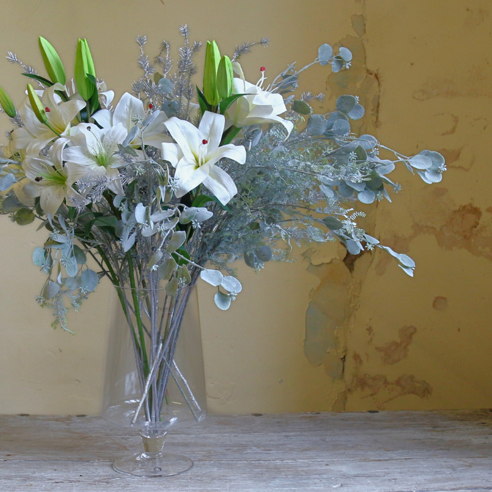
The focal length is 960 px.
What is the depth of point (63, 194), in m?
1.562
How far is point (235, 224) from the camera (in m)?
1.692
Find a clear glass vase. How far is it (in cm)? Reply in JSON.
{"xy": [154, 373], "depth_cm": 169.9}
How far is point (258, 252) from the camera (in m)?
1.712
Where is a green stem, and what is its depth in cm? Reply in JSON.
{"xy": [137, 314], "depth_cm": 170.1}
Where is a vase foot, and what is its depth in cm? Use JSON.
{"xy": [152, 464], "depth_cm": 180.3}
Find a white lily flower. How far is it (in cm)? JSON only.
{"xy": [201, 156], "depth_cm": 154.9}
